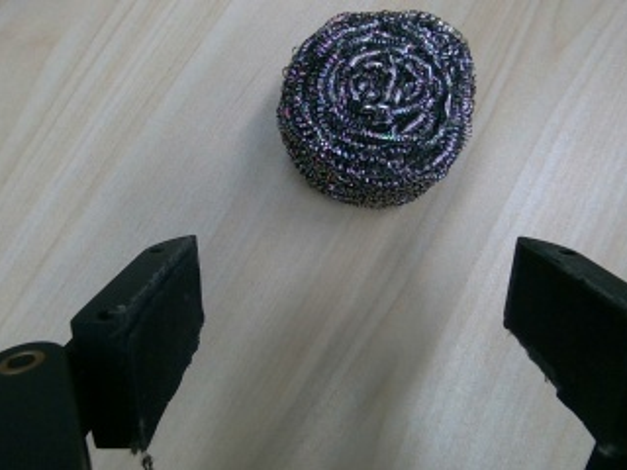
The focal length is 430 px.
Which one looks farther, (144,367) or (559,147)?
(559,147)

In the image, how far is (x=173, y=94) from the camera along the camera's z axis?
157 mm

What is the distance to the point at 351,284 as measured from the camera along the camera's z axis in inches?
5.72

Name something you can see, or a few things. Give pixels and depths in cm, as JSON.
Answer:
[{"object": "scourer", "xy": [377, 106], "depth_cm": 11.3}]

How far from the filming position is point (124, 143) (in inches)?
6.07

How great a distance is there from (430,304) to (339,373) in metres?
0.04

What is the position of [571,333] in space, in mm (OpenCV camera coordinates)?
(47, 18, 77)

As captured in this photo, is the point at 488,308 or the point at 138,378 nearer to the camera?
the point at 138,378

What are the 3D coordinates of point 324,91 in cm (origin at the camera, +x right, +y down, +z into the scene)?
(0.3, -4.0, 11.8)

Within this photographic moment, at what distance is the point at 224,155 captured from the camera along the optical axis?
0.15m

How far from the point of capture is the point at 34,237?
0.486ft

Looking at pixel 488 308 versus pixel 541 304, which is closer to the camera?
pixel 541 304

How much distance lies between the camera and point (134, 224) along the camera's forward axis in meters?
0.15

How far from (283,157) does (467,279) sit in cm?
7.7

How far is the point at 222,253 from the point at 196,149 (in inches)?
1.54

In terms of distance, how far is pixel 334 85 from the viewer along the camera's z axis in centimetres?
11.7

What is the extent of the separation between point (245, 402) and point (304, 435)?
22 millimetres

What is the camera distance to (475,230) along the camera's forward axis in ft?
0.49
